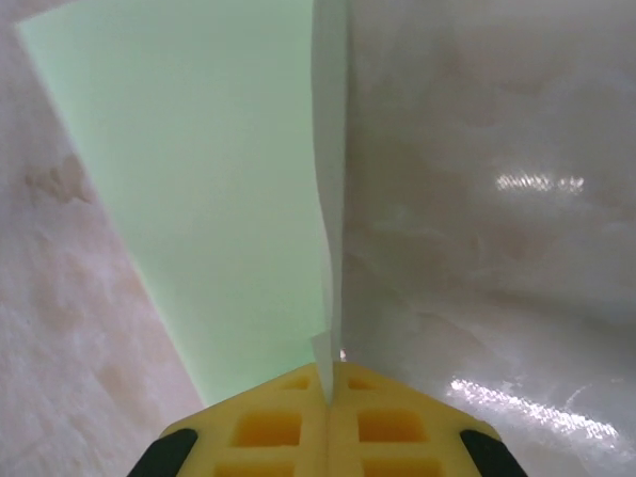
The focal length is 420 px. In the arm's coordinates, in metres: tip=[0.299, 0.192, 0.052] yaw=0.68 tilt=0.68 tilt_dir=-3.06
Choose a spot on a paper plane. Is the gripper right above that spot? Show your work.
Paper plane: at (217, 178)
Spot straight below the gripper: (406, 332)
Error right in the picture ≈ -0.078 m
Error up in the picture ≈ 0.046 m
Picture right, in the arm's axes = (cos(yaw), sin(yaw)) = (cos(0.68), sin(0.68)) = (0.778, 0.629)
Picture up, in the arm's axes = (-sin(yaw), cos(yaw)) = (-0.629, 0.778)
Move = error right × picture right + error up × picture up = -0.078 × (0.778, 0.629) + 0.046 × (-0.629, 0.778) = (-0.090, -0.013) m
New position = tip + move = (0.299, 0.192) + (-0.090, -0.013) = (0.209, 0.179) m
Length of the move = √((-0.090)² + (-0.013)²) = 0.091 m
Lined up (within 0.02 m)? 0.091 ≥ 0.02, so no
